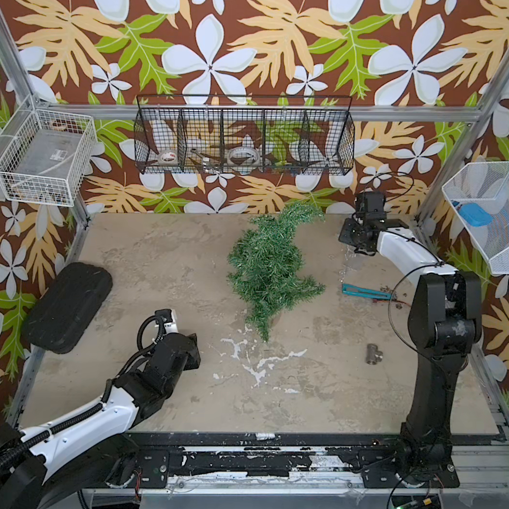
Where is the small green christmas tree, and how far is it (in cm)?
(267, 261), 70.1 cm
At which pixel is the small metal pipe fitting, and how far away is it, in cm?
(373, 355), 90.1 cm
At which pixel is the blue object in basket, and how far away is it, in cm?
(473, 213), 87.7 cm
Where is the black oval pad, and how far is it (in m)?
(56, 321), 0.909 m
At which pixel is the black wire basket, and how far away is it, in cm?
(183, 135), 98.4 cm
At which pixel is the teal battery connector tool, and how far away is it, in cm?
(356, 292), 101.9 cm
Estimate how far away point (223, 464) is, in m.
0.764
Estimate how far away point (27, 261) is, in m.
0.946
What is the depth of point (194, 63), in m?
0.865
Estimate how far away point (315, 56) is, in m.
0.854
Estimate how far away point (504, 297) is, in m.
0.889
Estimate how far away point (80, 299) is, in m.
0.949
